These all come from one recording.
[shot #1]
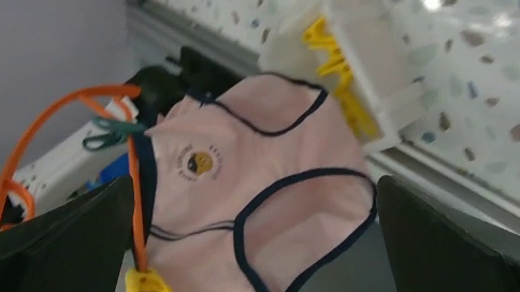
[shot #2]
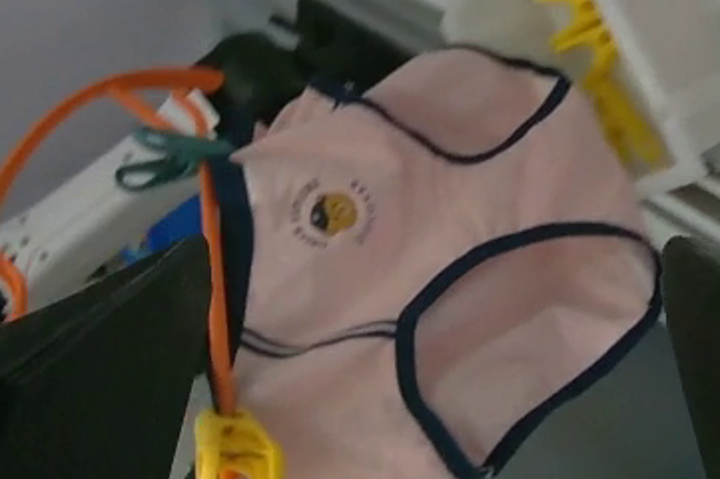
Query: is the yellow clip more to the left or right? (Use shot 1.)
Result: Left
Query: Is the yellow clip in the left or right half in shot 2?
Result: Left
